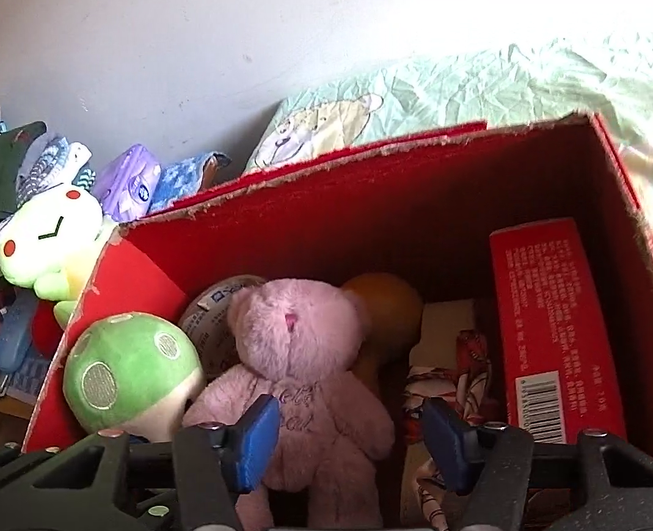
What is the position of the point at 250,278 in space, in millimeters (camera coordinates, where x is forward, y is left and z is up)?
(301, 50, -9)

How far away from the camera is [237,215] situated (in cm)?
25.8

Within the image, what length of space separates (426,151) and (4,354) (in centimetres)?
61.3

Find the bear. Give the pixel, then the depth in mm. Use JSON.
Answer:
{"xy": [297, 373], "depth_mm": 208}

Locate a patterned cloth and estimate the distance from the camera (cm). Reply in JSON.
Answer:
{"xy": [462, 385], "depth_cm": 21.1}

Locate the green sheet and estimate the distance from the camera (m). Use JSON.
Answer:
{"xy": [474, 79], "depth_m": 0.460}

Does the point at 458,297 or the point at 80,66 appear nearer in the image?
the point at 458,297

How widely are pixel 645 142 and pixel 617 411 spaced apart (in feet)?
0.916

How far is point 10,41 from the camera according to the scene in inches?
23.24

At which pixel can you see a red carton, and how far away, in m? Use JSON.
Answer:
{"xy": [548, 323], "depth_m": 0.169}

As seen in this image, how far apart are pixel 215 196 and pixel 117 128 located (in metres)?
0.606

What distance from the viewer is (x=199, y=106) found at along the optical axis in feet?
2.197

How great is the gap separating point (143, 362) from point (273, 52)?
503mm

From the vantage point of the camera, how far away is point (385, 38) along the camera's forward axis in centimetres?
53.2

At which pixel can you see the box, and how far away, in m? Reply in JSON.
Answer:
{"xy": [640, 263], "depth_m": 0.127}

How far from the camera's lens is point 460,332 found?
23.1 cm

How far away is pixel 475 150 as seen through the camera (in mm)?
198

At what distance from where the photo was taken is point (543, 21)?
1.488ft

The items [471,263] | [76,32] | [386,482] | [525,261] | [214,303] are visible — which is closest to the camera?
[525,261]

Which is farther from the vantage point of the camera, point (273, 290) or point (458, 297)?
point (458, 297)

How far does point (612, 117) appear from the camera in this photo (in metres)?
0.335

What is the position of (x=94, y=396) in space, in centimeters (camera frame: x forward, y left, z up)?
(19.8, 11.5, -6.3)
